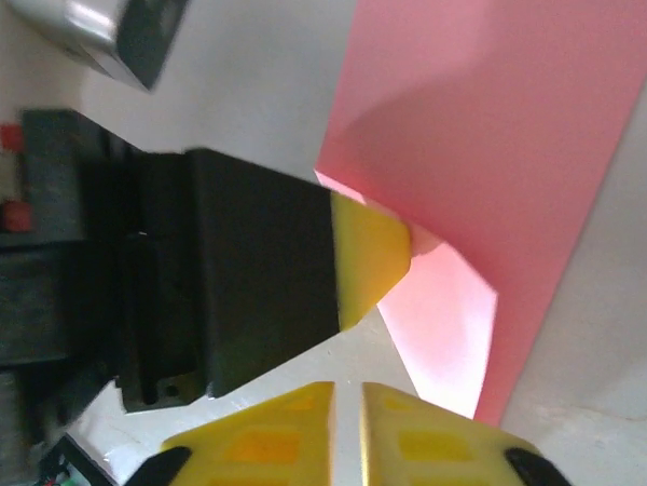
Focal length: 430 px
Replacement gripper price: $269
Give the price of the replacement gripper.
$269
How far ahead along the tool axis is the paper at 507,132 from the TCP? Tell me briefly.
I'd say 6.8cm.
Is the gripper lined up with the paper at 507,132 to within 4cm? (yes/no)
No.
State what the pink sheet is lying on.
The pink sheet is on a pale grey-white surface.
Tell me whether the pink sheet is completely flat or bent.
It is bent, with one part folded over.
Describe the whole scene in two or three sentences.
A black robotic arm or gripper with a yellow tip reaches in from the left and touches a pink sheet lying on a pale surface. Two yellow gripper fingers are visible at the bottom edge, and part of a shiny metallic object with a black face shows at the top left.
